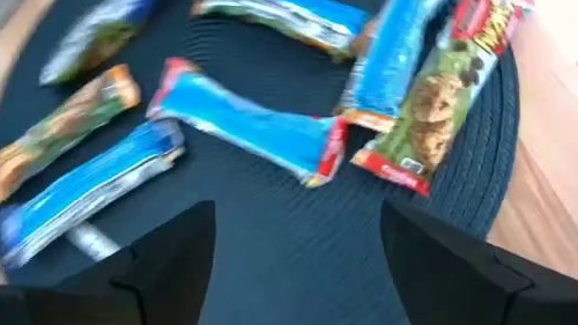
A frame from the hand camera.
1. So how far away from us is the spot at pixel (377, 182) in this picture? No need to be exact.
around 21 cm
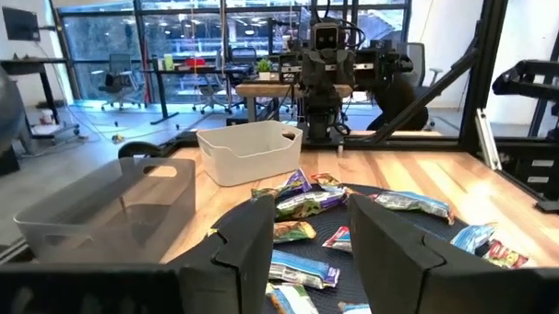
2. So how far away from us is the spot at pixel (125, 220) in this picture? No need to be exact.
around 45 cm
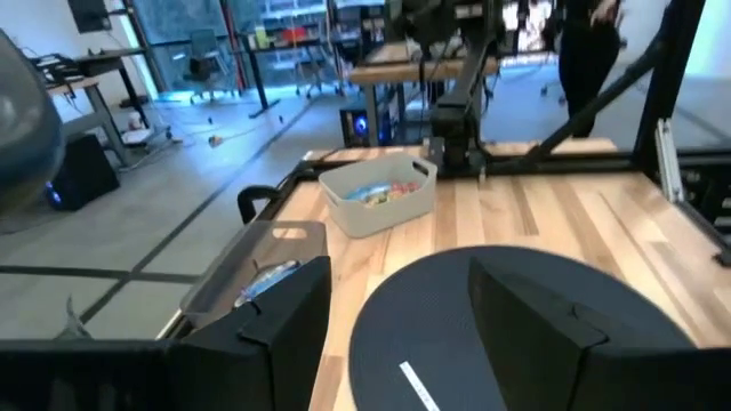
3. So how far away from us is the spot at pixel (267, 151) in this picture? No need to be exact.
around 339 cm
